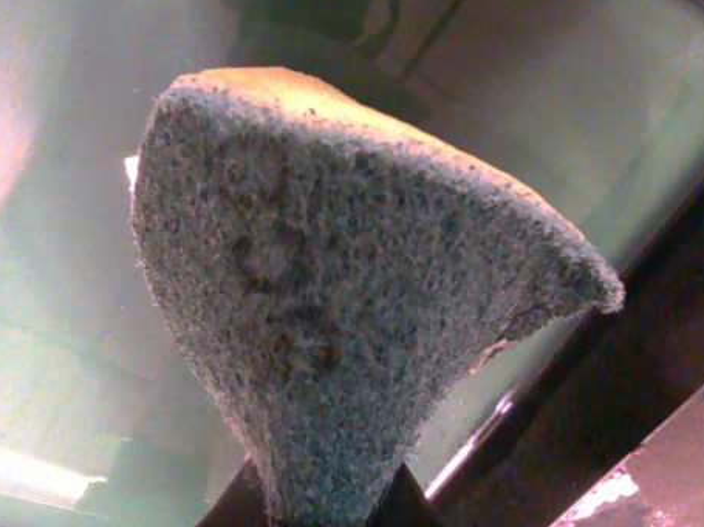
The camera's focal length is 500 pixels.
Where along the depth axis is the grey-green sponge seen at (334, 295), counting from the camera? -> 0.066 meters
Please report the distance between the lens and the dark green rectangular tray seen at (11, 295). -> 0.130 meters
Range to the spot at (82, 198)? -> 0.120 meters
